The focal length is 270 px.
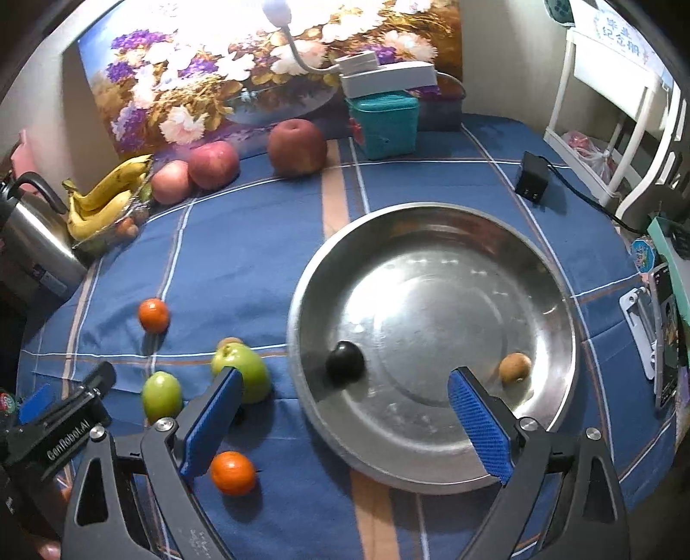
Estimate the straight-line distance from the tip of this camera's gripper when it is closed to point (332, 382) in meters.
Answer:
0.07

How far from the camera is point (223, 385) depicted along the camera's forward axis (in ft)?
0.31

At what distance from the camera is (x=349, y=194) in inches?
11.10

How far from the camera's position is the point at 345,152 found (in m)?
0.33

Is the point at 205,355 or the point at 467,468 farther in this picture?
the point at 205,355

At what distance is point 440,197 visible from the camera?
0.27 meters

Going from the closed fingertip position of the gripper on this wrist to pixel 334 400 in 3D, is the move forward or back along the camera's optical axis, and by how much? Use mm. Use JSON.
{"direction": "forward", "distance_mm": 49}

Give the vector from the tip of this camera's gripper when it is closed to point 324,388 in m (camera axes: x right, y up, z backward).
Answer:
(-0.014, -0.029, -0.051)

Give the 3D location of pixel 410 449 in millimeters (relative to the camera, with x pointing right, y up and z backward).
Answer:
(47, -109, -161)

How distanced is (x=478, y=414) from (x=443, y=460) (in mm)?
102

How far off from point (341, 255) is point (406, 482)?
0.583 feet

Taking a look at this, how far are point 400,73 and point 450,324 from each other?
0.29 m

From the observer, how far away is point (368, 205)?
27.0cm

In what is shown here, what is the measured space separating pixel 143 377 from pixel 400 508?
268 mm

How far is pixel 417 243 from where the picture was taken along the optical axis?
9.39 inches

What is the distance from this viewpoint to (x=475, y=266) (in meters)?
0.23

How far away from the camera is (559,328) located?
0.550ft

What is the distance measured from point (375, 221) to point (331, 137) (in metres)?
0.22

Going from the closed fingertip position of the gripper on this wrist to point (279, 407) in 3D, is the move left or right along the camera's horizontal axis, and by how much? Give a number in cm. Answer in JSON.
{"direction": "left", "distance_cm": 5.1}

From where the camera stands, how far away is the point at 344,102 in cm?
31.0

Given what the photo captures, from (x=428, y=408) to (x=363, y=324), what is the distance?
0.281 feet

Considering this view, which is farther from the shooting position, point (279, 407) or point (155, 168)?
point (155, 168)

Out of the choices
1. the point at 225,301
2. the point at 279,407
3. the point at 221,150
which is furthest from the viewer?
the point at 221,150

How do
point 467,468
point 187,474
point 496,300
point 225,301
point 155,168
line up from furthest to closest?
point 155,168 > point 225,301 > point 496,300 > point 467,468 > point 187,474

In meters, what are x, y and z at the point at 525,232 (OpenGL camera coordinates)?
(0.204, 0.071, -0.240)

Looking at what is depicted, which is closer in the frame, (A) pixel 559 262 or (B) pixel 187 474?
(B) pixel 187 474

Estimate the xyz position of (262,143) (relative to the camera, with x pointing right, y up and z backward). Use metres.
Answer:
(-0.126, 0.237, -0.348)
